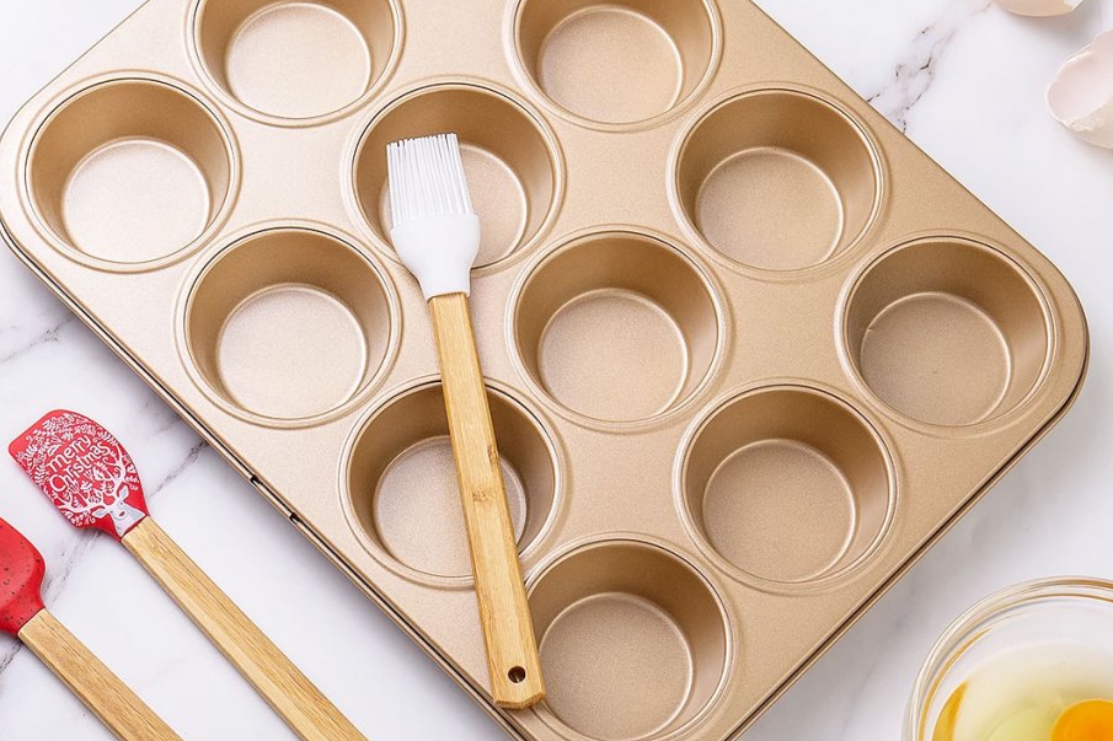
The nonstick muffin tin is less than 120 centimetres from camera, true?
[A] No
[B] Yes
B
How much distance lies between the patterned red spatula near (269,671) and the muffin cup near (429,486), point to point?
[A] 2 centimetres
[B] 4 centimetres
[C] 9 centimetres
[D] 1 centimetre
C
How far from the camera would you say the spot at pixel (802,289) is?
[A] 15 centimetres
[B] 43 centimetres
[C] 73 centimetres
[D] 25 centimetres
C
